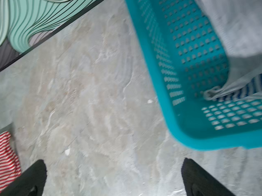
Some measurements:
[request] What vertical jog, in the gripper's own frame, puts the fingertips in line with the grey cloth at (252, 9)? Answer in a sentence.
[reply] The up/down offset of the grey cloth at (252, 9) from the tool axis, in the end effector's frame, is 9.3 centimeters up.
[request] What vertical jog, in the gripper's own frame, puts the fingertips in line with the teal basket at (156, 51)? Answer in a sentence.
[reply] The up/down offset of the teal basket at (156, 51) from the tool axis, in the end effector's frame, is 4.1 centimeters up.
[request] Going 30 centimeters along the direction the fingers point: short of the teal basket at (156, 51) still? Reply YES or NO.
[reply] NO
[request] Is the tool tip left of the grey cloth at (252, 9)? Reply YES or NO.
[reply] YES
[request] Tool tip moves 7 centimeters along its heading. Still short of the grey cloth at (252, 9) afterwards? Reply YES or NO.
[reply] YES
